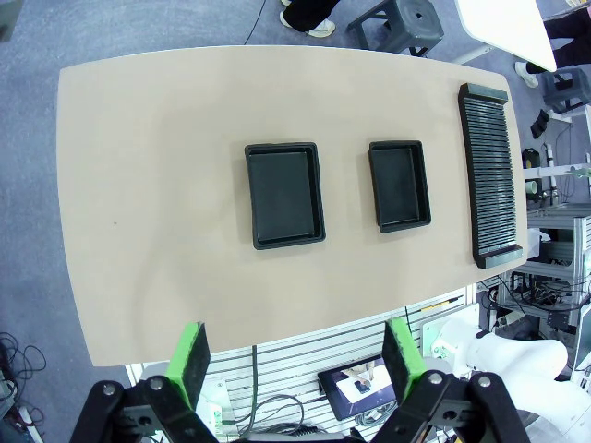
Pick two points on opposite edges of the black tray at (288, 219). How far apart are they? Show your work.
Actual size ~ 18.8 cm
Edge pixels: (280, 144), (289, 244)
Size in pixels = sqrt((289 - 280)**2 + (244 - 144)**2) = 100 px
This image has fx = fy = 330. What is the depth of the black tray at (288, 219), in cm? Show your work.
Distance from the camera = focal length * actual size / size in pixels = 330 * 18.8 / 100 = 62.0 cm
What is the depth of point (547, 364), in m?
0.574
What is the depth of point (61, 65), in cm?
116.5
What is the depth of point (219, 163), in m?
0.597
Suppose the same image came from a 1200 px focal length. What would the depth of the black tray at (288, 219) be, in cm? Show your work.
Distance from the camera = focal length * actual size / size in pixels = 1200 * 18.8 / 100 = 225.6 cm
